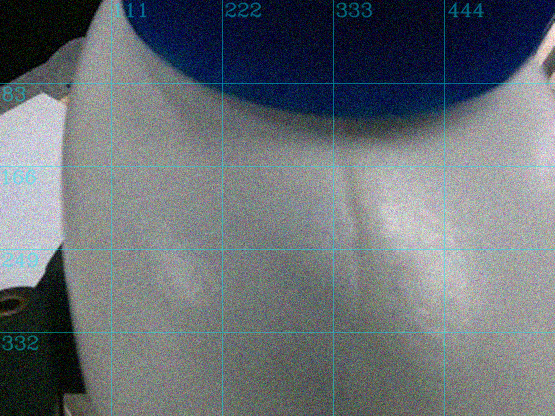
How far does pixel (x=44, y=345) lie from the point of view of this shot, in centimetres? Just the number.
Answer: 6.0
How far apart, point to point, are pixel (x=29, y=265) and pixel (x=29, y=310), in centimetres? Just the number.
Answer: 30.4
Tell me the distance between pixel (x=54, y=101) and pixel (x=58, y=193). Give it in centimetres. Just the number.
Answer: 13.4
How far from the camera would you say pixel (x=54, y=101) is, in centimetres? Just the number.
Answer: 44.9
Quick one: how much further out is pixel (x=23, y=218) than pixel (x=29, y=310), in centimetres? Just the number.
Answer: 28.6
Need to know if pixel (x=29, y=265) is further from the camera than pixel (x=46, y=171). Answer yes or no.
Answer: No
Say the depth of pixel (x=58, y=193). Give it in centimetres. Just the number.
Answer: 37.6
